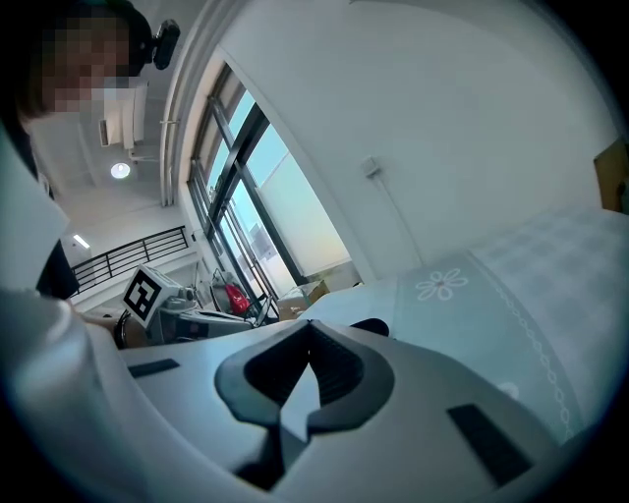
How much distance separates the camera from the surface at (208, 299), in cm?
Approx. 358 cm
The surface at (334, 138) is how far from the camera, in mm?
Approx. 737 mm
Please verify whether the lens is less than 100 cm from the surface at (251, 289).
Nope
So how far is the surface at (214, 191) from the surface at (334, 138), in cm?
Approx. 233 cm
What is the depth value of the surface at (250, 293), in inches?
Approx. 107 in
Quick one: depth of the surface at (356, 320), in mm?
Approx. 426 mm
